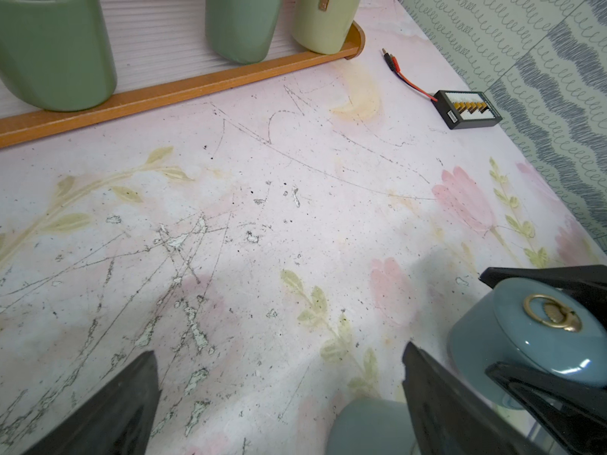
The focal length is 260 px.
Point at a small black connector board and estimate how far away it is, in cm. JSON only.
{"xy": [466, 109], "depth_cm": 45.1}
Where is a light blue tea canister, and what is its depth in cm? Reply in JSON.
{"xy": [527, 326], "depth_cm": 18.0}
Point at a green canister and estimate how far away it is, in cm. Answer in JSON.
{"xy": [324, 18], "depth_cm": 31.5}
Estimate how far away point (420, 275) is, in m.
0.282
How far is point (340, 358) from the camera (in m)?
0.216
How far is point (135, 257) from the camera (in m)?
0.196
